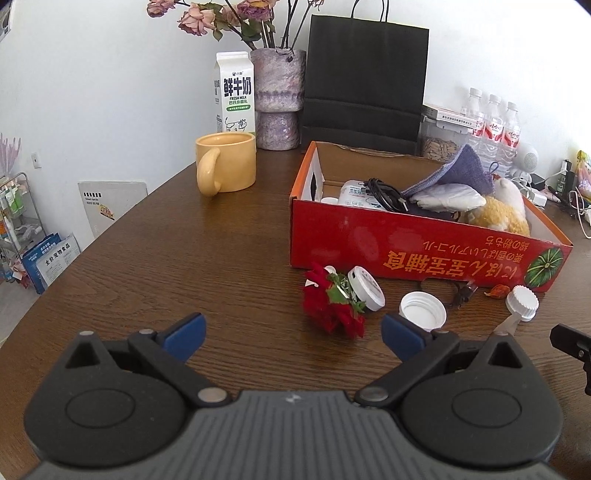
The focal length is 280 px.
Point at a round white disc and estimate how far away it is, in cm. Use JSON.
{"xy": [365, 288], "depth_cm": 20.4}
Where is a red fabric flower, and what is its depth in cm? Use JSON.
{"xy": [332, 302], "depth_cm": 17.3}
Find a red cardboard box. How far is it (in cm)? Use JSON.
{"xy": [406, 243], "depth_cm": 22.5}
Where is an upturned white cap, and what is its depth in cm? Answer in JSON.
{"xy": [423, 310], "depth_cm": 21.7}
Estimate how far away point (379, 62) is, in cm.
45.9
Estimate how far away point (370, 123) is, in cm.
53.5
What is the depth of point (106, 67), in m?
0.623
